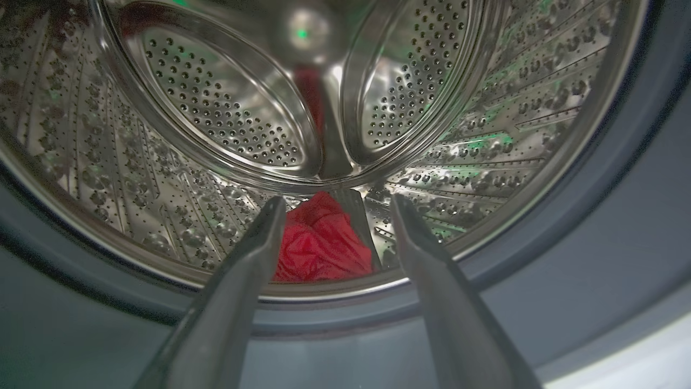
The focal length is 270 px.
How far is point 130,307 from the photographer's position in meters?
0.145

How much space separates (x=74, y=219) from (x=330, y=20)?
345mm

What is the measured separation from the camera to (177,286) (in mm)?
169

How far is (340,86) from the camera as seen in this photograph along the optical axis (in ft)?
1.325

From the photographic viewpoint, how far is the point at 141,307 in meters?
0.149

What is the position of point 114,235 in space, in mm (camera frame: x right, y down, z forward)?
(-135, 28, 153)

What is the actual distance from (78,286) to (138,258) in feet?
0.110

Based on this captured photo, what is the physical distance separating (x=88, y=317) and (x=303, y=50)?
0.359m

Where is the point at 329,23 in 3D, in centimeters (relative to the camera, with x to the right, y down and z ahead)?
(-2.0, -21.8, 35.3)

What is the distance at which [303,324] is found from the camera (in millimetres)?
192

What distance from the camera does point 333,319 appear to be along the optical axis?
0.195 m

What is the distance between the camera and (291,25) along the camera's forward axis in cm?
34.8

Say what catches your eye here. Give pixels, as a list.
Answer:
- grey gasket (621, 216)
- crumpled red garment (321, 243)
- drum (108, 173)
- raised steel rib (361, 216)

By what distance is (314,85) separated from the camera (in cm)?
39.5
